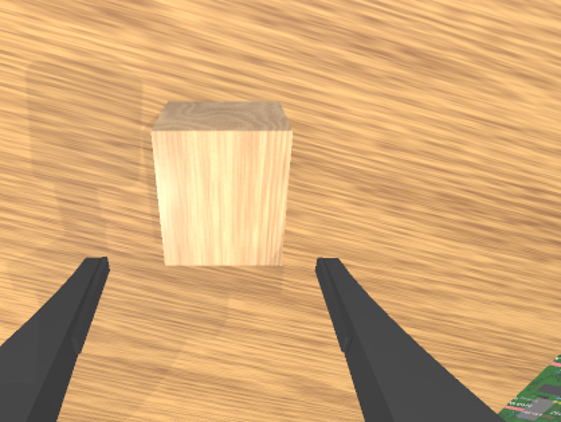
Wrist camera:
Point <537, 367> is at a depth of 27.4 centimetres.
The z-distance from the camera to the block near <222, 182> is 13.1 centimetres.
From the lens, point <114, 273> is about 19.5 centimetres away.
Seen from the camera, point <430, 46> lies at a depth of 15.3 centimetres.
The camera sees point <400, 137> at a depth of 17.3 centimetres.
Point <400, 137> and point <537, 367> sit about 19.9 centimetres from each other.
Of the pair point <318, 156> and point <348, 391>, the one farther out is point <348, 391>.
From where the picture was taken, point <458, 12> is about 14.8 centimetres away.
